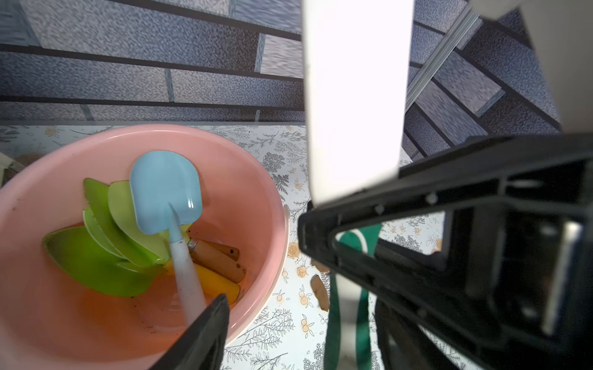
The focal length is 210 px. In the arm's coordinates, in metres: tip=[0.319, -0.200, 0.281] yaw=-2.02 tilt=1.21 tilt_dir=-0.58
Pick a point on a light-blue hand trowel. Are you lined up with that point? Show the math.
Light-blue hand trowel: pixel (166, 189)
Going straight down, the gripper lands at: (299, 301)
Offset right in the image: about -0.117 m
Offset up in the image: about 0.121 m
Image right, in the arm's axes = (cos(yaw), sin(yaw)) = (cos(-2.02), sin(-2.02)) = (-0.434, -0.901)
Image up, in the arm's axes = (-sin(yaw), cos(yaw)) = (0.901, -0.434)
Move = offset right * image right + offset up * image up = -0.117 * (-0.434, -0.901) + 0.121 * (0.901, -0.434) = (0.160, 0.053) m
New position = tip + move = (0.319, -0.200) + (0.160, 0.053) = (0.479, -0.147) m
Length of the move = sqrt(0.160^2 + 0.053^2) = 0.169 m
Lined up (within 0.02 m)? 0.169 >= 0.02, so no
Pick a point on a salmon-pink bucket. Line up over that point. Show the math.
Salmon-pink bucket: pixel (263, 179)
Going straight down, the gripper lands at: (299, 301)
Offset right in the image: about -0.016 m
Offset up in the image: about 0.131 m
Image right, in the arm's axes = (cos(yaw), sin(yaw)) = (cos(-2.02), sin(-2.02)) = (-0.434, -0.901)
Image up, in the arm's axes = (-sin(yaw), cos(yaw)) = (0.901, -0.434)
Move = offset right * image right + offset up * image up = -0.016 * (-0.434, -0.901) + 0.131 * (0.901, -0.434) = (0.125, -0.042) m
New position = tip + move = (0.319, -0.200) + (0.125, -0.042) = (0.444, -0.242) m
Length of the move = sqrt(0.125^2 + (-0.042)^2) = 0.132 m
Lined up to begin with (within 0.02 m)? 0.132 >= 0.02, so no
